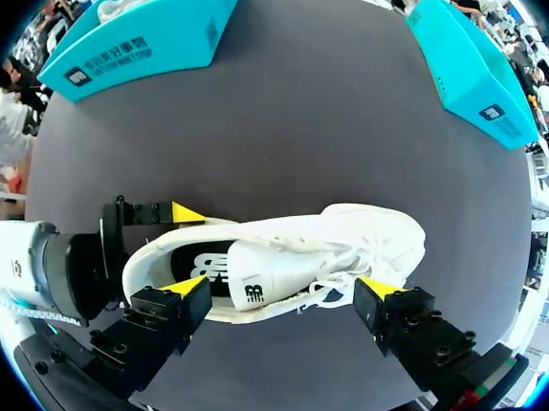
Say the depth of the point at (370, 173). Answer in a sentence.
The photo places the point at (370, 173) at a depth of 0.231 meters.
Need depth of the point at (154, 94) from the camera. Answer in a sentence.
The camera is separated from the point at (154, 94) by 0.231 meters.
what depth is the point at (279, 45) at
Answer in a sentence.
The point at (279, 45) appears at a camera distance of 0.240 meters.
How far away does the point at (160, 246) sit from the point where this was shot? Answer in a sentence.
The camera sees the point at (160, 246) at a depth of 0.126 meters.
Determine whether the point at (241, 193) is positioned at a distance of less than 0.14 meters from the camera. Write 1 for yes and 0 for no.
0
